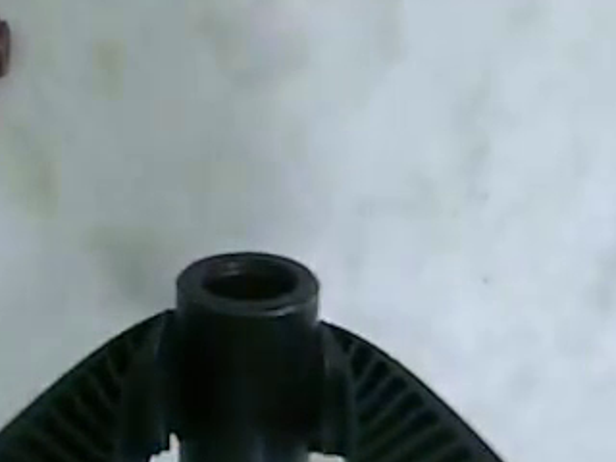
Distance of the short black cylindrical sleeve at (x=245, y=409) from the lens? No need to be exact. 12 cm
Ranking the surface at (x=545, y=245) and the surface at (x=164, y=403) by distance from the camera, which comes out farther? the surface at (x=545, y=245)
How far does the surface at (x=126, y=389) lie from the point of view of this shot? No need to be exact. 11 cm
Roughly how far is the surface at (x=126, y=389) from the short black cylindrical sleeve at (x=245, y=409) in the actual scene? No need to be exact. 2 cm
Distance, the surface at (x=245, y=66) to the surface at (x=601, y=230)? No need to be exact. 7 cm
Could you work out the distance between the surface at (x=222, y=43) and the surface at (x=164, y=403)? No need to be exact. 6 cm
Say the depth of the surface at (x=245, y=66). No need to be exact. 15 cm
